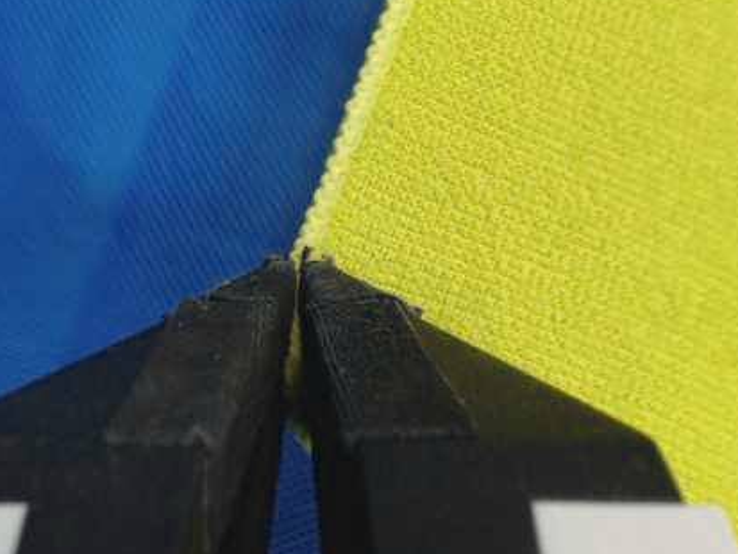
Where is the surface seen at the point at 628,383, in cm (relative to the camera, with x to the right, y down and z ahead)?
(3.7, 1.5, 16.7)

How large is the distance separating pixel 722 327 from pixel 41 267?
100mm

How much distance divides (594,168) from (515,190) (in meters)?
0.012

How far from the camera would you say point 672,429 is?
0.168m

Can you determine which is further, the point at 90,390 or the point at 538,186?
the point at 538,186

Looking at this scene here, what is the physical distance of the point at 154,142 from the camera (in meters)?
0.169

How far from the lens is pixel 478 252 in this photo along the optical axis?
0.543 ft

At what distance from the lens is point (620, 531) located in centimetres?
7.2

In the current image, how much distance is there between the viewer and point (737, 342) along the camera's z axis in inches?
6.72

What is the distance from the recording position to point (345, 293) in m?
0.132

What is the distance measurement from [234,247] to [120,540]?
0.099 meters

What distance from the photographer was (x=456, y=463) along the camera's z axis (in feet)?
0.264

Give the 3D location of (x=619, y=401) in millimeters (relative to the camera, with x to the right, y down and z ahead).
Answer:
(36, 18, 167)

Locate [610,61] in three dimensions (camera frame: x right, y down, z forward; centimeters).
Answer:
(3.6, -3.2, 17.1)

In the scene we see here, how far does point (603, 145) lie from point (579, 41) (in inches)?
0.62

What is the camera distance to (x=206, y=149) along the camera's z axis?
6.66 inches

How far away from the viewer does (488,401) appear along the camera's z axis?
0.312 ft

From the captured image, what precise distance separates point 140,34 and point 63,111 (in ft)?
0.055

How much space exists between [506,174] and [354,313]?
5.3 centimetres

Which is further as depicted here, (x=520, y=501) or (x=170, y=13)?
(x=170, y=13)
